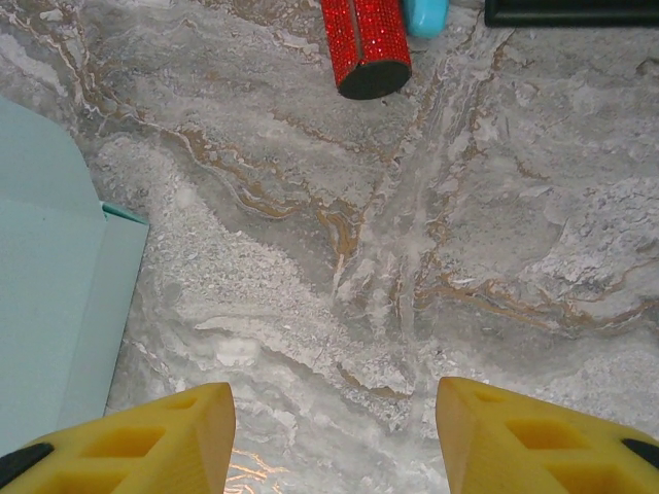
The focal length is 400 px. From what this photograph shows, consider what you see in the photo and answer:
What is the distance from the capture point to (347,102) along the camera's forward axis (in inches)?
8.83

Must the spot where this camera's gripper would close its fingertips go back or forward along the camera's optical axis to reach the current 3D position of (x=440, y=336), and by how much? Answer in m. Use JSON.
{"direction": "forward", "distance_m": 0.109}

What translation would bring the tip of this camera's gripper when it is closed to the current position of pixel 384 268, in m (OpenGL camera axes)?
(0.027, 0.025, -0.117)

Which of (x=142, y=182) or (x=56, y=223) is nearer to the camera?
(x=56, y=223)

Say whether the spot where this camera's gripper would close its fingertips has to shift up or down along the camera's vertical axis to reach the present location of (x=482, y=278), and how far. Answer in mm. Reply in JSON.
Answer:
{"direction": "up", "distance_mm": 20}

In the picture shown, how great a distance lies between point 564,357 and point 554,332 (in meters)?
0.01

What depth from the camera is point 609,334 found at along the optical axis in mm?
191

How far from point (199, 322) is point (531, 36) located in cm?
23.8

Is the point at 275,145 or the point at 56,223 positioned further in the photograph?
the point at 275,145

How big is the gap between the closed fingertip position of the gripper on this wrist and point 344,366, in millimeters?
117

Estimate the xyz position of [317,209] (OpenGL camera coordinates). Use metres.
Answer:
(-0.007, 0.021, -0.219)

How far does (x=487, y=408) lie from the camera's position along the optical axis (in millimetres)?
74

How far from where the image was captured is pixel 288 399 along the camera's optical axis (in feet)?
0.69

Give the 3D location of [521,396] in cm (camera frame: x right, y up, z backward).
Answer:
(3.8, -3.0, -7.9)

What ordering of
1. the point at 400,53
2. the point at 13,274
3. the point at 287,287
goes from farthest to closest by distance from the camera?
the point at 287,287, the point at 400,53, the point at 13,274

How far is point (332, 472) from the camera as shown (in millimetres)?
202

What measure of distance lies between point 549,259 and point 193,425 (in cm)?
18.7

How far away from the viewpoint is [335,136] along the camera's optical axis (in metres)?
0.22

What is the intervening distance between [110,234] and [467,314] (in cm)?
18.2

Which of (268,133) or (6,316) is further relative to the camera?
(268,133)

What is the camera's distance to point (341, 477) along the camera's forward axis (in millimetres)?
201

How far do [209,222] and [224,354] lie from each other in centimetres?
7.4

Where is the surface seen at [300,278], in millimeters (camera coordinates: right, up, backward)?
(-16, -17, -216)

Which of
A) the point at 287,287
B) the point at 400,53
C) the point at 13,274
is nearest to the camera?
the point at 13,274

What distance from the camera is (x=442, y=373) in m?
0.20

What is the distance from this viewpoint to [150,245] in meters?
0.23

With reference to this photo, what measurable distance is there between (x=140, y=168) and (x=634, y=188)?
26.7cm
